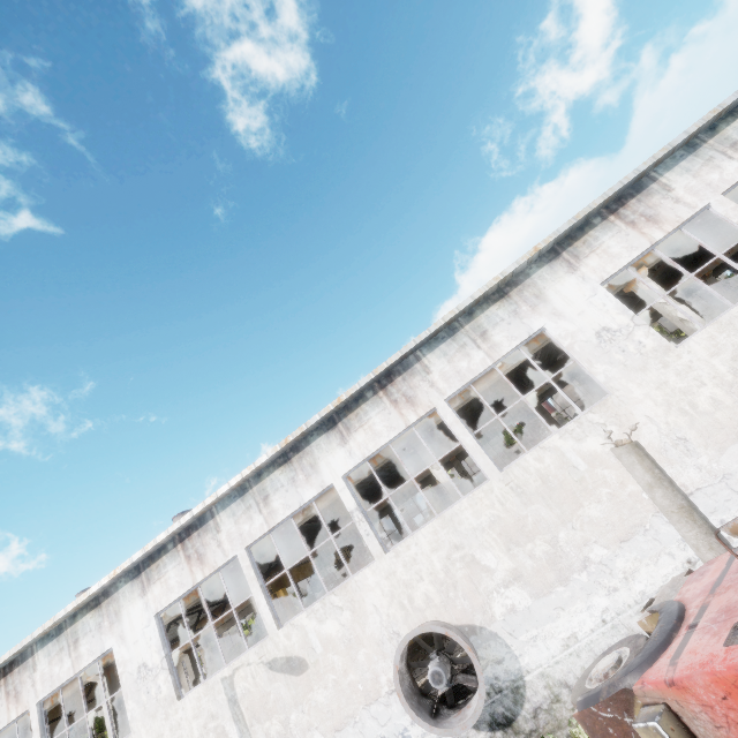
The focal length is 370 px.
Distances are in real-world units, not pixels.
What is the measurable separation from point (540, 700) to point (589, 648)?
171 centimetres

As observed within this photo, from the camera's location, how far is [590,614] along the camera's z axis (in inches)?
350

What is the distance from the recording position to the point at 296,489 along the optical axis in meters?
12.2

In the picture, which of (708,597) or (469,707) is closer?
(708,597)

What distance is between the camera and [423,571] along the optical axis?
10320 mm

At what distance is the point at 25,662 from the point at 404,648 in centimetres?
1485

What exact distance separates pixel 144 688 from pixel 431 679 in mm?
9748

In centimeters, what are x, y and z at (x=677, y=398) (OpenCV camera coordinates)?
(797, 76, 954)

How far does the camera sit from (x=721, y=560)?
4562 millimetres

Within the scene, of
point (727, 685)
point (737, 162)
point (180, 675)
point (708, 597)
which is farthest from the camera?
point (180, 675)

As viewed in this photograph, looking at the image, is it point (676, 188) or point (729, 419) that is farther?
point (676, 188)

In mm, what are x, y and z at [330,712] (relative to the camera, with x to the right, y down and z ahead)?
(-1057, 9384, 10094)

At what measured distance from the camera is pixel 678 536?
877cm

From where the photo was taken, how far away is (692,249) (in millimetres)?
24078

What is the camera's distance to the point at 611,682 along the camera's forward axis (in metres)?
3.91

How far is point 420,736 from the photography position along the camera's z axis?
9.30m

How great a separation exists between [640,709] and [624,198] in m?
12.7

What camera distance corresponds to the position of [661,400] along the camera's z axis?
9.64m

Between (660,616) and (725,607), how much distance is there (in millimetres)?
969

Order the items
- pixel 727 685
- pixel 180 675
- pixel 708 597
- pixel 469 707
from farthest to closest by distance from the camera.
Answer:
1. pixel 180 675
2. pixel 469 707
3. pixel 708 597
4. pixel 727 685

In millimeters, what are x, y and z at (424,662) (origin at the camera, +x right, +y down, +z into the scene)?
(1501, 7879, 9906)

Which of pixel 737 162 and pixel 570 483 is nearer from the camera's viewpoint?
pixel 570 483

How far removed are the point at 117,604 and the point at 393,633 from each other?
1025 centimetres
